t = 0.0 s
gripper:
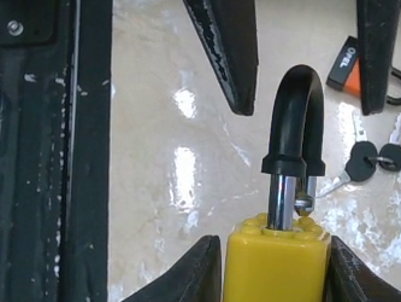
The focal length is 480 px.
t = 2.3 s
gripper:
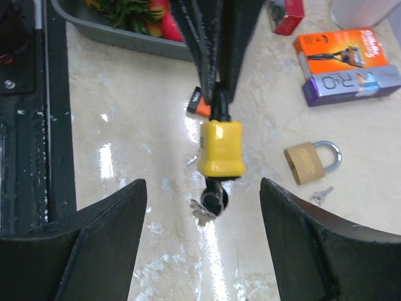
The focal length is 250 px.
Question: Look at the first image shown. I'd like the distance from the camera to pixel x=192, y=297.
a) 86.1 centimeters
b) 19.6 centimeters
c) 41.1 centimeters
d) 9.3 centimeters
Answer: d

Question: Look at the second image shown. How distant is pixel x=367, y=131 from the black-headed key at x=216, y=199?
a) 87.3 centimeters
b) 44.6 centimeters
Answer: b

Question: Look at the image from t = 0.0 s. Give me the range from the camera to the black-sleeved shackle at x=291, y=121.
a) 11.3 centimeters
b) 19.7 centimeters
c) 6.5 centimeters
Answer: a

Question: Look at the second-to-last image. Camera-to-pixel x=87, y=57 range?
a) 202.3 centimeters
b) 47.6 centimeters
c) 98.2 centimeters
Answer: b

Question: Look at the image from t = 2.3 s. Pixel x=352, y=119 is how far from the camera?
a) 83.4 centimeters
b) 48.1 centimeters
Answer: b

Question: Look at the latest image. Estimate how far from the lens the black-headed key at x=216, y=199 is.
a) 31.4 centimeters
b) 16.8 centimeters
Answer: b

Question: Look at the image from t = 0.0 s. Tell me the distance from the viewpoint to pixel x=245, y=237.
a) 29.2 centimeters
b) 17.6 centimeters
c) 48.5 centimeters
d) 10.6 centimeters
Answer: d

